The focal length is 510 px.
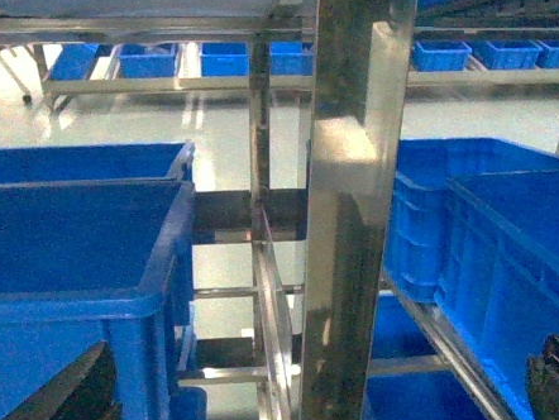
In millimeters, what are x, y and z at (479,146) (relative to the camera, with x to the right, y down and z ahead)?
(422, -134, 1077)

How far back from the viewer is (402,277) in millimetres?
727

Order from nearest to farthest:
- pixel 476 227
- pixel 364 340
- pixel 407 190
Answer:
pixel 364 340 < pixel 476 227 < pixel 407 190

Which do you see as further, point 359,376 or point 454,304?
point 454,304

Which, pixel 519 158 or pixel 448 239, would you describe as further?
pixel 519 158

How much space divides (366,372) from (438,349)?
41.9 centimetres

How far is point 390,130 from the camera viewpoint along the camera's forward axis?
21.3 centimetres

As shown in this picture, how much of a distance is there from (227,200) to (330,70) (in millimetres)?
867

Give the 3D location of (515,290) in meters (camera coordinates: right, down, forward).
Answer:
(0.217, 0.074, 0.465)

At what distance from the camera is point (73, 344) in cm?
35.6

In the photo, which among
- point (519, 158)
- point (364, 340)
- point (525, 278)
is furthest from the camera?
point (519, 158)

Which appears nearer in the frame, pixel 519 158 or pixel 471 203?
pixel 471 203

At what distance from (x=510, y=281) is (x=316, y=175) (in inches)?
13.13

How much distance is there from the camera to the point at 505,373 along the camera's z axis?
493 mm

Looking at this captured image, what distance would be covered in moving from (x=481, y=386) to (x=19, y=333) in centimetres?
45.9

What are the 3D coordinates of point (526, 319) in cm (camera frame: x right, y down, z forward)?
(22.1, 9.8, 44.9)

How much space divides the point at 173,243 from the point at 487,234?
0.310 metres

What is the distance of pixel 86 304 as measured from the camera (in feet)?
1.109

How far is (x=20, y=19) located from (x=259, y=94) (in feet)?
1.793

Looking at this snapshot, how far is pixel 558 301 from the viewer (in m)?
0.394

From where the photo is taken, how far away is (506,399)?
48.0cm

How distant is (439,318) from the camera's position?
0.670 metres

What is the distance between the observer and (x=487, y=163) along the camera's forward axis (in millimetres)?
1072
